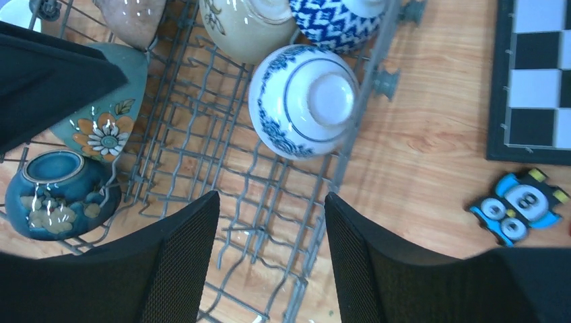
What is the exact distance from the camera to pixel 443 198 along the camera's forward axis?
296 mm

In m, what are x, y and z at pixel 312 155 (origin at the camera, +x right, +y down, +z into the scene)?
(0.029, -0.004, 0.286)

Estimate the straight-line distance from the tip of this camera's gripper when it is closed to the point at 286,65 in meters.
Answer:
0.15

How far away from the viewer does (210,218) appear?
131mm

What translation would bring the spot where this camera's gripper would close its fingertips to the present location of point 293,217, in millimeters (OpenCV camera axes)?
(19, 48, 193)

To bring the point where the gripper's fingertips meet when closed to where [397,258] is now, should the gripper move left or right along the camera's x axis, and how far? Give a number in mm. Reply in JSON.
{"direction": "right", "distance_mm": 32}

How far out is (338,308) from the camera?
1.049 feet

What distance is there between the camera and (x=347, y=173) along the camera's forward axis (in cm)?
32.7

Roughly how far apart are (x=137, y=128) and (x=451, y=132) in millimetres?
409

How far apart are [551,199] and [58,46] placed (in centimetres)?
43.1

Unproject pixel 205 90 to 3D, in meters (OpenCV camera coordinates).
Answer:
(-0.099, -0.089, 0.373)

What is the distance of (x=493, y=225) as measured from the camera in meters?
0.27

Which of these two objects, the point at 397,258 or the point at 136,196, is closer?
the point at 397,258

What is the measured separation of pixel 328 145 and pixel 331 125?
0.03 meters

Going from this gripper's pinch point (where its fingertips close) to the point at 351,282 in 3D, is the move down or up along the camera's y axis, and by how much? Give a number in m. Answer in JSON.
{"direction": "down", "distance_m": 0.019}

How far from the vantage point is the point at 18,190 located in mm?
323

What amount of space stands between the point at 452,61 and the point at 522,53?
0.06m

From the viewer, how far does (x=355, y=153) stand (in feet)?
1.07

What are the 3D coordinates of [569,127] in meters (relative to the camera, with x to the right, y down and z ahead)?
(0.251, -0.028, 0.251)

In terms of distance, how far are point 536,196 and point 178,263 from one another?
308mm

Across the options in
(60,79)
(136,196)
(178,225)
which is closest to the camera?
(178,225)

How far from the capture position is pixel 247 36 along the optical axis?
28.7cm

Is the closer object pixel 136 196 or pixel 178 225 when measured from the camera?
pixel 178 225

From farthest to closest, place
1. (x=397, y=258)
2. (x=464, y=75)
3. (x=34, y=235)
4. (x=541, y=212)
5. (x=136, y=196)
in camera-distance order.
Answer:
(x=136, y=196), (x=34, y=235), (x=464, y=75), (x=541, y=212), (x=397, y=258)

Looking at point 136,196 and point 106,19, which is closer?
point 106,19

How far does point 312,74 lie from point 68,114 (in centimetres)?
17.6

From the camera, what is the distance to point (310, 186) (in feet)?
1.11
